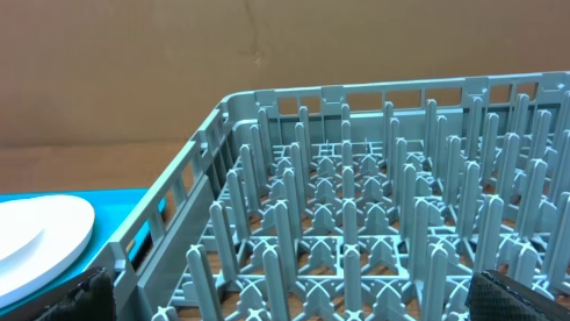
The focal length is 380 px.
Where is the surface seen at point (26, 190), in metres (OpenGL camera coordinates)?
(-0.388, -0.044, -0.568)

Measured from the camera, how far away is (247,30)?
569 mm

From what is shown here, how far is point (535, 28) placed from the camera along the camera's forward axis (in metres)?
0.509

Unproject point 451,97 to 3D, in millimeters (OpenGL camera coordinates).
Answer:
(234, 89, -524)

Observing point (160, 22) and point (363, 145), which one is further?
point (160, 22)

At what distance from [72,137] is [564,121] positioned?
79.1cm

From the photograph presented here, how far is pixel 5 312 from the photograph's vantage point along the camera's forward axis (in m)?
0.340

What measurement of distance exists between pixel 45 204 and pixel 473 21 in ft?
1.974

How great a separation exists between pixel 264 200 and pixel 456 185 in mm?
220

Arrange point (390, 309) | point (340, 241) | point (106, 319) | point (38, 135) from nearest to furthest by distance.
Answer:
point (106, 319), point (390, 309), point (340, 241), point (38, 135)

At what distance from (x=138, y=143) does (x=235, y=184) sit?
383mm

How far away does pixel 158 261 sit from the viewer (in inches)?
11.98

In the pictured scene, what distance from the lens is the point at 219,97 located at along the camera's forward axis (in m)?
0.624

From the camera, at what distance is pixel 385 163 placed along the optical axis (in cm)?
48.3

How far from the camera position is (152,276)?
11.56 inches

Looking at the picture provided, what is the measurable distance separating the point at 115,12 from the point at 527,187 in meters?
0.602

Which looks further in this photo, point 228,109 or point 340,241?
point 228,109

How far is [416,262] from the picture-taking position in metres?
0.300

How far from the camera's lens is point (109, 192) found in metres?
0.497

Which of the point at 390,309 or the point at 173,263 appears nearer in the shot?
the point at 390,309

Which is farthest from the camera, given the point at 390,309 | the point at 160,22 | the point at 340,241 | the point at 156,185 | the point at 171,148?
the point at 171,148

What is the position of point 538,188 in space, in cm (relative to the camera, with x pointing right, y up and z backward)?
(22.2, -2.5, -32.4)

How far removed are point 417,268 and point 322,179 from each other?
17.4cm
